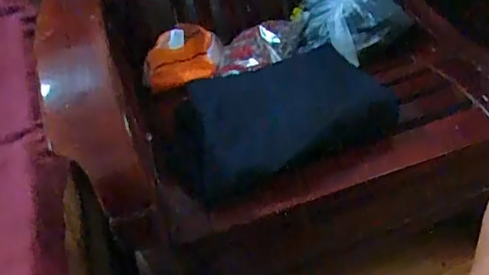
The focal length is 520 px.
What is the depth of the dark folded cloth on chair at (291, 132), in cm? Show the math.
Endpoints: (186, 148), (390, 89)
Actual span ≈ 32.1 cm
Span in pixels = √((390 − 186)² + (148 − 89)²) = 212 px
Distance = focal length × actual span ÷ span in pixels = 520 × 32.1 ÷ 212 = 78.7 cm
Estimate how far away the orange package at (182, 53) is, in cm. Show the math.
Endpoints: (145, 57), (220, 56)
Actual span ≈ 13.9 cm
Span in pixels = √((220 − 145)² + (57 − 56)²) = 75 px
Distance = focal length × actual span ÷ span in pixels = 520 × 13.9 ÷ 75 = 96.4 cm
